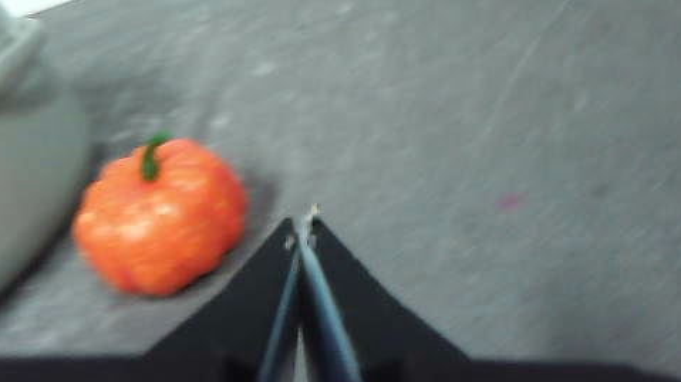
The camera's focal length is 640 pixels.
[INFO] the green stem located at (149, 162) horizontal offset from tool tip (m): 0.075 left
[INFO] approach-axis distance from the fingertips to the green stem located at (149, 162) (m): 0.174
[INFO] the orange pumpkin located at (158, 219) left or right of hand: left
[INFO] the orange pumpkin located at (158, 219) forward distance from tips along the approach axis (m): 0.146
